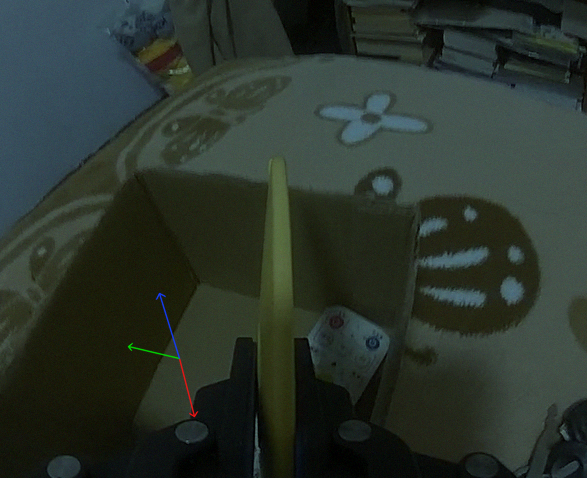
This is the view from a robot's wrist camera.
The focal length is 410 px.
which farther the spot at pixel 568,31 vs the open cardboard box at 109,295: The spot at pixel 568,31.
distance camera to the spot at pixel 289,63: 54 cm.
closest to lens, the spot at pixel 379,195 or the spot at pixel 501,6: The spot at pixel 379,195.
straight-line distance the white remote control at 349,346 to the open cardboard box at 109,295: 13 cm.
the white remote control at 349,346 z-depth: 22 cm.
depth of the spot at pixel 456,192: 30 cm.
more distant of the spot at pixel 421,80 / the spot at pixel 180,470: The spot at pixel 421,80.
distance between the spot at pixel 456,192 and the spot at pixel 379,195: 6 cm.
